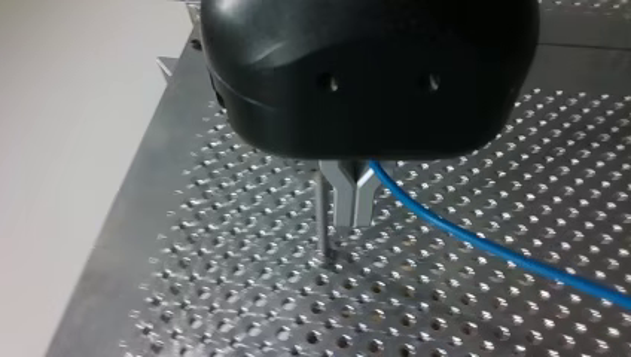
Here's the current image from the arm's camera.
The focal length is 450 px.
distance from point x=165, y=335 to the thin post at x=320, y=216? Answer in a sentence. The thin post at x=320, y=216 lies at a distance from point x=165, y=335 of about 5.2 inches.
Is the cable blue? Yes, the cable is blue.
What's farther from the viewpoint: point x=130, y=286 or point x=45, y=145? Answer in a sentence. When point x=130, y=286 and point x=45, y=145 are compared by camera distance, the farther is point x=45, y=145.
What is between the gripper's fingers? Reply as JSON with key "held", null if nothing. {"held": null}
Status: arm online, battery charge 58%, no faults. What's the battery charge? The battery charge is 58%.
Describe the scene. A black gripper body with grey metal fingers hangs over a metal surface covered in rows of small holes. A thin metal post stands beside the fingers, and a blue cable runs off to the right. A plain pale area is visible beyond the surface's left edge.
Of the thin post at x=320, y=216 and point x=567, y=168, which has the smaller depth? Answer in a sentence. Between the thin post at x=320, y=216 and point x=567, y=168, the lens is nearest to the thin post at x=320, y=216.
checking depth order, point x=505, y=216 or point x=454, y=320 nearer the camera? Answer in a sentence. Of point x=505, y=216 and point x=454, y=320, the one in front from the camera's view is point x=454, y=320.
